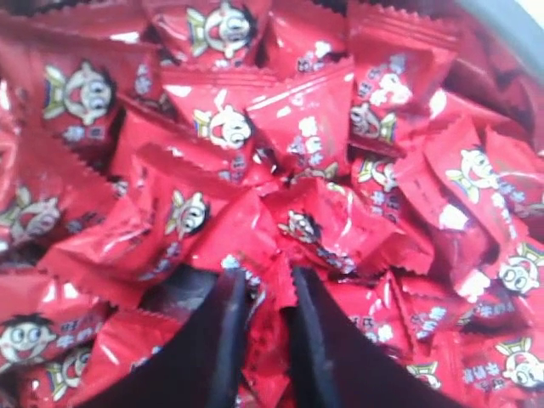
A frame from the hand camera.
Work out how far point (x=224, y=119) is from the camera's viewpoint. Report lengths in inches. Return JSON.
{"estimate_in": 4.2}

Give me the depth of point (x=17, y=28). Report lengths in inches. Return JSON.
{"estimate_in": 3.0}

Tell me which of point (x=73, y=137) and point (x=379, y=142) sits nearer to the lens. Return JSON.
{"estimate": "point (x=73, y=137)"}

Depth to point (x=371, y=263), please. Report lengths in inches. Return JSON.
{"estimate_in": 4.9}

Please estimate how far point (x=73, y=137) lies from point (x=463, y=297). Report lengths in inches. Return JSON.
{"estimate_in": 4.5}

